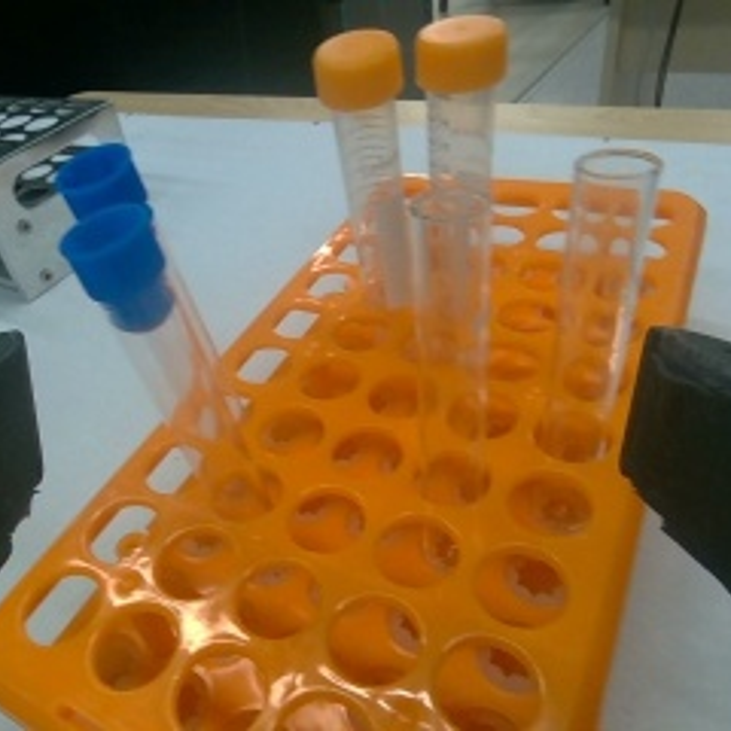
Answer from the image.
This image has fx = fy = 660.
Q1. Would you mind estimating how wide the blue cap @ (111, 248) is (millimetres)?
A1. 14

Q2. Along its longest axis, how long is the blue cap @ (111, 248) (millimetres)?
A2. 23

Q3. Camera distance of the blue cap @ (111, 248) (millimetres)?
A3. 112

